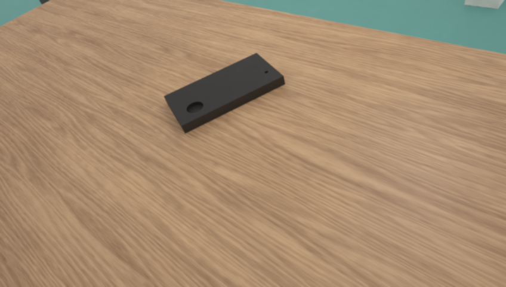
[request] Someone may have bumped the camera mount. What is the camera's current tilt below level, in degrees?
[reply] 43°
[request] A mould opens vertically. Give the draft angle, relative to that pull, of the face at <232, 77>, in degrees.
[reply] 90°
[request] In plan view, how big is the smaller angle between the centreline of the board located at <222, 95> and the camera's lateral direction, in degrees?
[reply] 27°
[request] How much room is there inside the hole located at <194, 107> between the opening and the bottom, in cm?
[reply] 0.5 cm
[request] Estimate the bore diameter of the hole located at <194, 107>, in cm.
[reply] 2.1 cm
